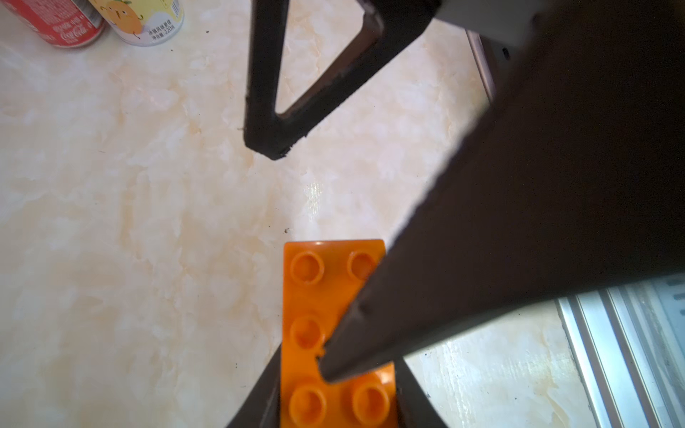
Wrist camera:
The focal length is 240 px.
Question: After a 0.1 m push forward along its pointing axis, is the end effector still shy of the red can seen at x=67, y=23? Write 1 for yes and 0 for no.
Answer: 1

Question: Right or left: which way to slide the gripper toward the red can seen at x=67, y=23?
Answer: Left, no doubt.

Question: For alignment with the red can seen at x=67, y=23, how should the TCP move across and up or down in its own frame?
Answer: It's 0.262 m left and 0.135 m up.

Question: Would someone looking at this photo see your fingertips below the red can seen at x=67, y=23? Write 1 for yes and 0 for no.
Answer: 1.

